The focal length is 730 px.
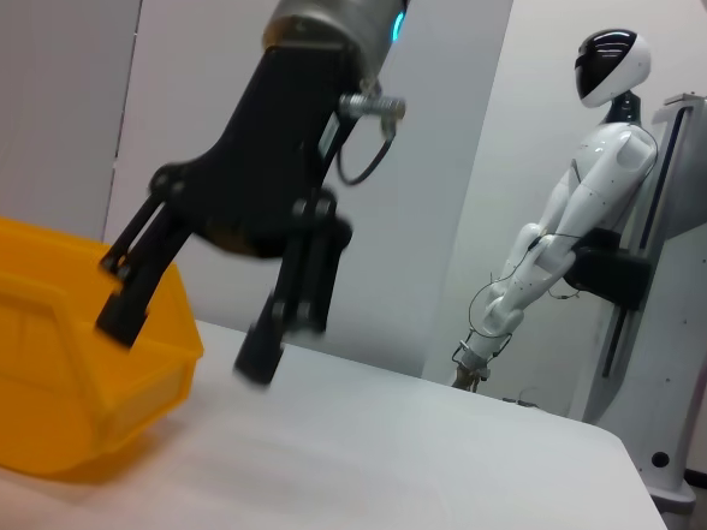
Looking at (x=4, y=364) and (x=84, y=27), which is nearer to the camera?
(x=4, y=364)

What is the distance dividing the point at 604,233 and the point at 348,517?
1524 mm

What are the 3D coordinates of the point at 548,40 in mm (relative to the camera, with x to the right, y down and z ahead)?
(612, -706, 2318)

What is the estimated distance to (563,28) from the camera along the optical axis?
2306 mm

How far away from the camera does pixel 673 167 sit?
1.81m

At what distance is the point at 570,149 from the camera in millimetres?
2366

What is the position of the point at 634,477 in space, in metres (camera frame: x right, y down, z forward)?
(0.242, 0.184, 0.639)

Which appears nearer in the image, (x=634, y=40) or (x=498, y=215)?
(x=634, y=40)

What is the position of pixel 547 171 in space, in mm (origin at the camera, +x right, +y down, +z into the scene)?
(630, -305, 2388)

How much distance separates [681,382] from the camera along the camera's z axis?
188.3 cm

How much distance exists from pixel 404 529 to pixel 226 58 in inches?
21.94

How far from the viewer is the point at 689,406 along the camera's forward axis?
1.89m

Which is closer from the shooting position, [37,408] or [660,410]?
[37,408]

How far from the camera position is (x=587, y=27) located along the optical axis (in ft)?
7.54

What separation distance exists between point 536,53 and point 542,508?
202.9cm

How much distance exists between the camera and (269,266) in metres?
0.84

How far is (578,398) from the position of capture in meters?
2.00

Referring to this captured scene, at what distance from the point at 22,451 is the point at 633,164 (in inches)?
64.48

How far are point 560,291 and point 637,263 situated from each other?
1.573 feet

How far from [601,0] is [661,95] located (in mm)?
348

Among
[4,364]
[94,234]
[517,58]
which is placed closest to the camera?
[4,364]

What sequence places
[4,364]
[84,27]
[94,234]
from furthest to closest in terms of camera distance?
1. [94,234]
2. [84,27]
3. [4,364]

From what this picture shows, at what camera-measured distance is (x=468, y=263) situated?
96.09 inches
